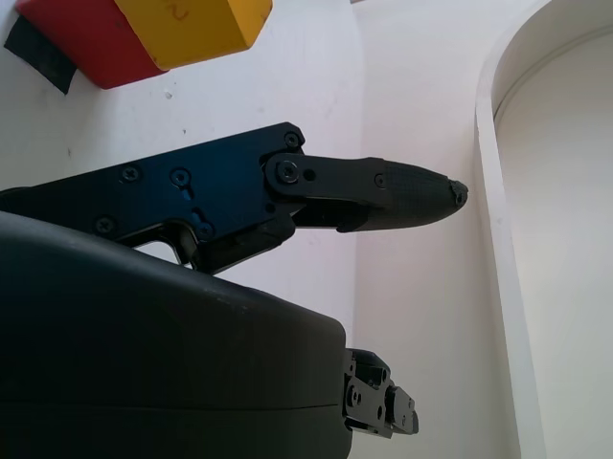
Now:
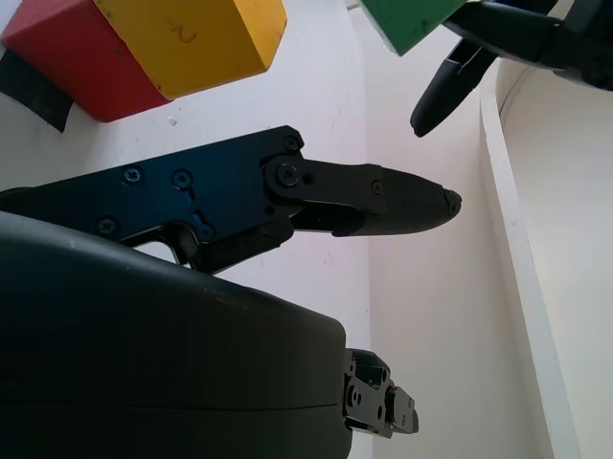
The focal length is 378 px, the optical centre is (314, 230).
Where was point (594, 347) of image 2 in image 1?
[568, 344]
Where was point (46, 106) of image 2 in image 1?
[52, 70]
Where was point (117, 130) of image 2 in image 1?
[116, 97]
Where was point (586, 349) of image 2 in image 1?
[561, 345]
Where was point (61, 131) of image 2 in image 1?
[65, 94]
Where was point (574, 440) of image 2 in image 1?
[536, 424]
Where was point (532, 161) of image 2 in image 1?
[523, 162]
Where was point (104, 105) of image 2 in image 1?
[105, 73]
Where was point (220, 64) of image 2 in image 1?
[208, 40]
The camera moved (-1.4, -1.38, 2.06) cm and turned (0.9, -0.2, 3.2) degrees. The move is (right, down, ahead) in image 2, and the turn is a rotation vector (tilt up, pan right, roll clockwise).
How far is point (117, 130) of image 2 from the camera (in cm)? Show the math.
Match in image 1: (116, 97)
Lens distortion: small
With the camera's turn undone = (116, 97) rotated by (-0.9, 0.2, -3.2) degrees = (112, 115)
Parallax in y = 115 − 130 = -15 px
Pixels from centre = 115 − 230 = -115 px
Depth = (focal length × move down − pixels from centre × move ahead) / parallax = (378 × (-1.38) − (-115) × 2.06) / (-15) = (-521.64 − (-236.9)) / (-15) = -284.74 / (-15) = 19.0 cm
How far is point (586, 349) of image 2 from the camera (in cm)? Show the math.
Match in image 1: (561, 345)
Lens distortion: small
With the camera's turn undone = (561, 345) rotated by (-0.9, 0.2, -3.2) degrees = (570, 338)
Parallax in x = 570 − 586 = -16 px
Pixels from centre = 570 − 314 = 256 px
Depth = (focal length × move right − pixels from centre × move ahead) / parallax = (378 × (-1.4) − 256 × 2.06) / (-16) = (-529.2 − 527.36) / (-16) = -1056.56 / (-16) = 66.0 cm
